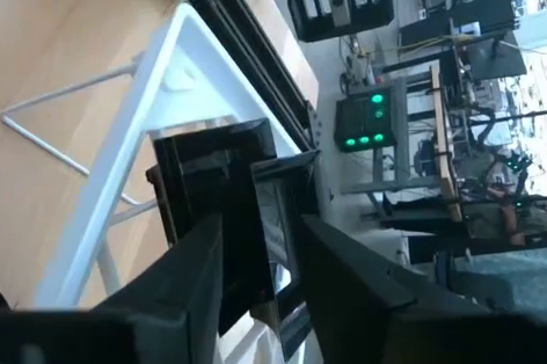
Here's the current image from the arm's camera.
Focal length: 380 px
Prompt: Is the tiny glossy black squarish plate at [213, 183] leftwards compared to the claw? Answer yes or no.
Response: Yes

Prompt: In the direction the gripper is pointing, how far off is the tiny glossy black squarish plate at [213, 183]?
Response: 9 mm

